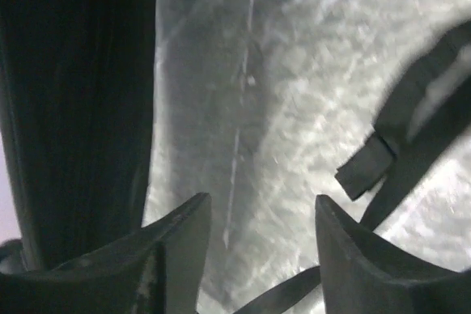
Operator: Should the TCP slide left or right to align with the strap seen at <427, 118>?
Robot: right
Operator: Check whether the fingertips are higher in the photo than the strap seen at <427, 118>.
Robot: no
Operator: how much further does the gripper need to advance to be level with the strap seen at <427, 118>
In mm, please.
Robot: approx. 42 millimetres
